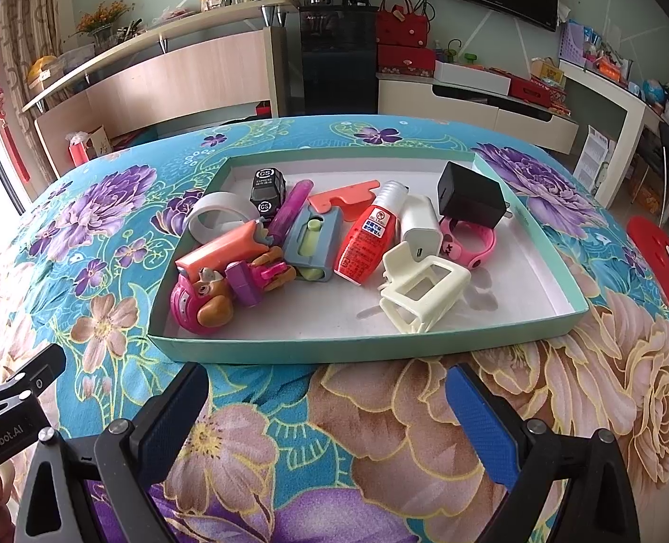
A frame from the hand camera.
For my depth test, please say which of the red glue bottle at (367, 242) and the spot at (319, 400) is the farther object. Comparing the spot at (319, 400) and the red glue bottle at (367, 242), the more distant object is the red glue bottle at (367, 242).
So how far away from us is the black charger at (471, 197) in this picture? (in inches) From where the picture was taken, the black charger at (471, 197) is about 7.8 inches away.
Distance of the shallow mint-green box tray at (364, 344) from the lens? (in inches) The distance between the camera and the shallow mint-green box tray at (364, 344) comes out to 5.7 inches.
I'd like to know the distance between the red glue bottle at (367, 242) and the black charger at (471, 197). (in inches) In the real scene, the red glue bottle at (367, 242) and the black charger at (471, 197) are separated by 3.6 inches, point to point.
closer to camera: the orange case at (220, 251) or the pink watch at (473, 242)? Of the pink watch at (473, 242) and the orange case at (220, 251), the one nearer the lens is the orange case.
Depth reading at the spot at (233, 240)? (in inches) The spot at (233, 240) appears at a camera distance of 6.9 inches.
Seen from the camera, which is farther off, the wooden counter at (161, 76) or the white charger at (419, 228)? As for the wooden counter at (161, 76) and the white charger at (419, 228), the farther away is the wooden counter.
